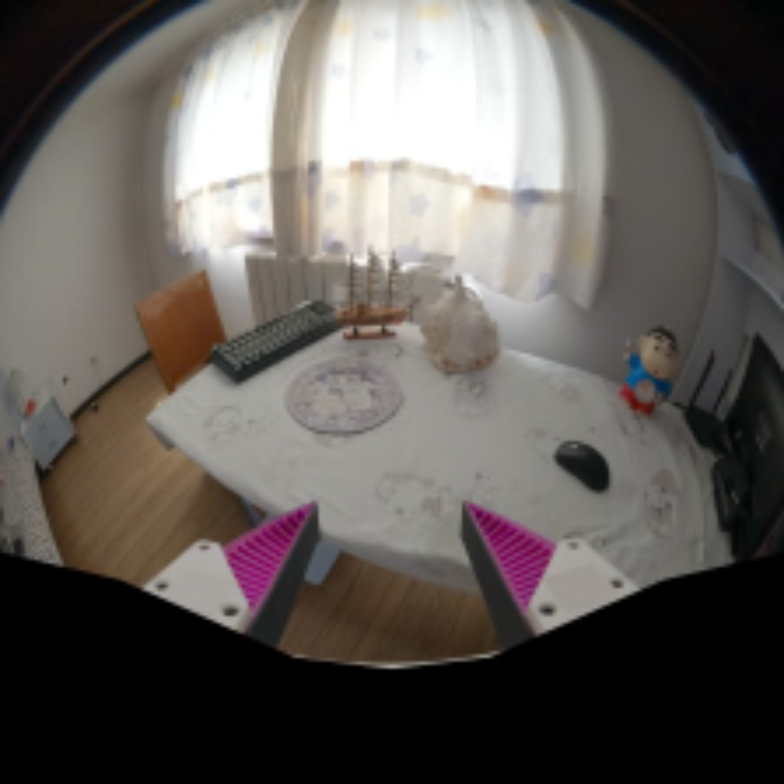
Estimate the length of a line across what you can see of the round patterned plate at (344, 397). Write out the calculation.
True span: about 21.8 cm
Edge pixels: (288, 397), (400, 397)
Span in the image = 400 - 288 = 112 px
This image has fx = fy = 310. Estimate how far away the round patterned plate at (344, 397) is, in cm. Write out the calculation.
Depth = focal length * true span / span in the image = 310 * 21.8 / 112 = 60.3 cm
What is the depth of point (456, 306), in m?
0.65
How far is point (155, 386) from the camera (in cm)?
171.6
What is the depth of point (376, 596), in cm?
95.0
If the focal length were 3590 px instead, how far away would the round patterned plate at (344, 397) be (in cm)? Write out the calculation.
Depth = focal length * true span / span in the image = 3590 * 21.8 / 112 = 698.8 cm
